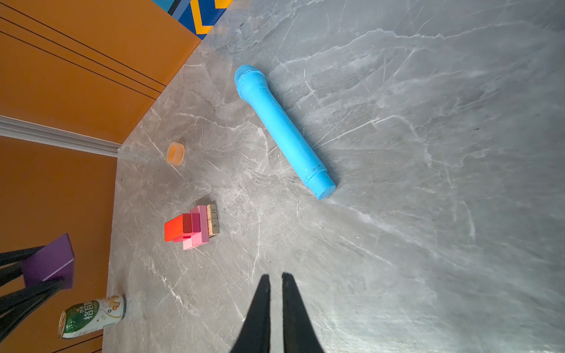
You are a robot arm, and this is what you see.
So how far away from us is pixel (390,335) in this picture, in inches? 7.1
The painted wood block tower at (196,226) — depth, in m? 0.328
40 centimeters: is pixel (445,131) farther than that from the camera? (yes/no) No
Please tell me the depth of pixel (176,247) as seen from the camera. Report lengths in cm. 42.4
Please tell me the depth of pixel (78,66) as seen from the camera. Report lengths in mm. 534
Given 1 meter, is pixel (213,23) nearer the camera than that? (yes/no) Yes
